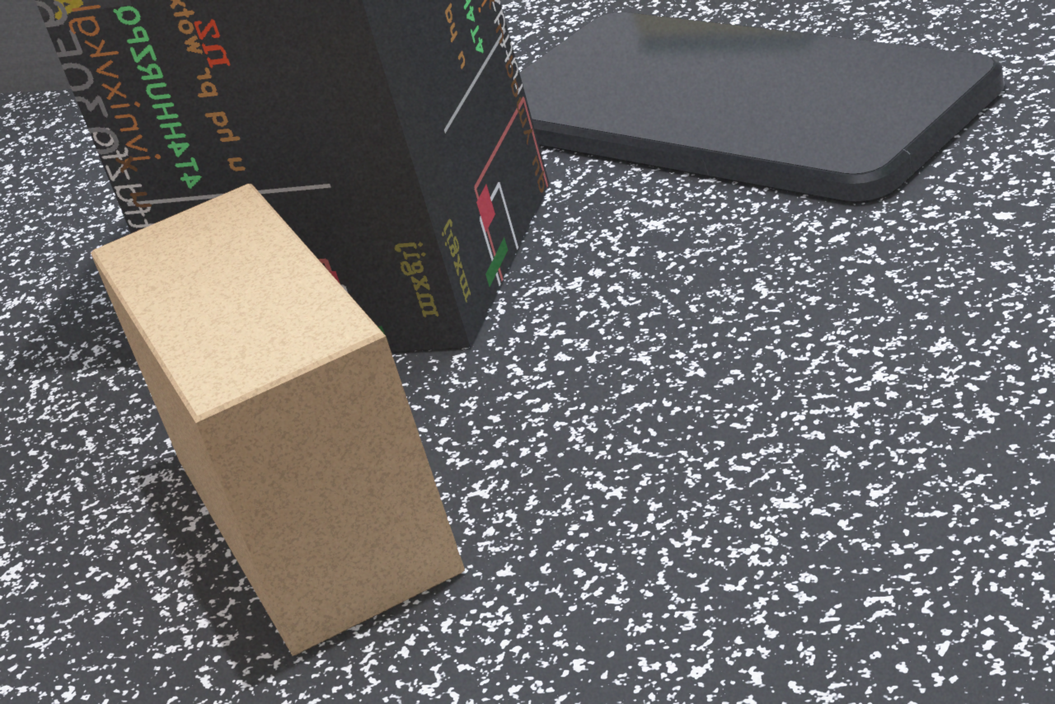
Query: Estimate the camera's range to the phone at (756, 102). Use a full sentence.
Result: The distance from the camera to the phone at (756, 102) is 51.3 cm.
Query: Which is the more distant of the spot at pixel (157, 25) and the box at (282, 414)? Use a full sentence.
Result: Out of the spot at pixel (157, 25) and the box at (282, 414), the one further from the camera is the spot at pixel (157, 25).
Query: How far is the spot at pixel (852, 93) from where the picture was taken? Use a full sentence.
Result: The z-distance from the camera to the spot at pixel (852, 93) is 50.4 cm.
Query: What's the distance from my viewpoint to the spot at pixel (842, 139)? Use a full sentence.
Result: From where the picture was taken, the spot at pixel (842, 139) is about 48.4 cm away.
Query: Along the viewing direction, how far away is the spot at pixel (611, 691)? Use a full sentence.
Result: The spot at pixel (611, 691) appears at a camera distance of 34.9 cm.
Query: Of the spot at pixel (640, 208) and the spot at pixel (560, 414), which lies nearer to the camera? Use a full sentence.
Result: Comparing how far the spot at pixel (640, 208) and the spot at pixel (560, 414) are from the camera, the nearer is the spot at pixel (560, 414).
